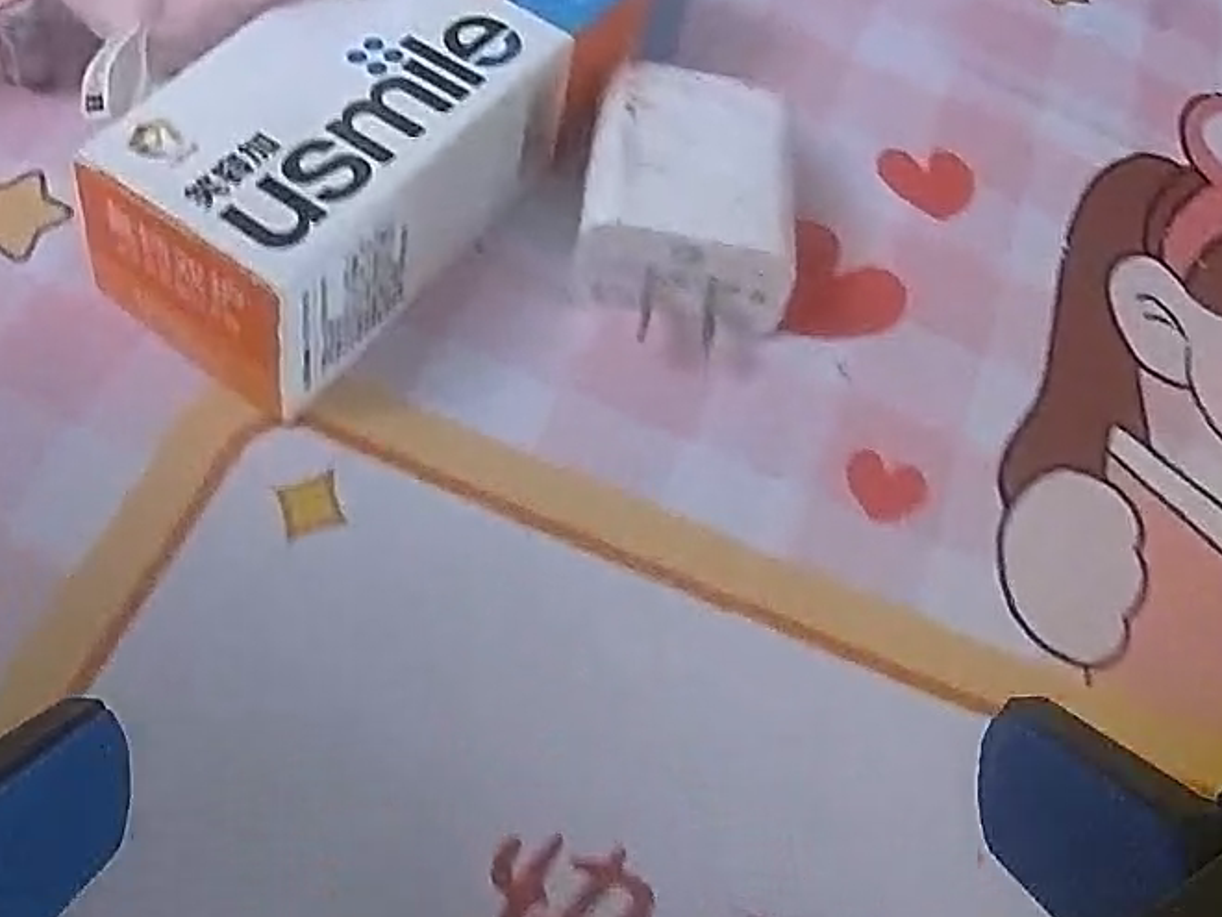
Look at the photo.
> Can the hand, opened 6cm, get around the white charger plug?
yes
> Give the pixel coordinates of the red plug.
can't see any red plug
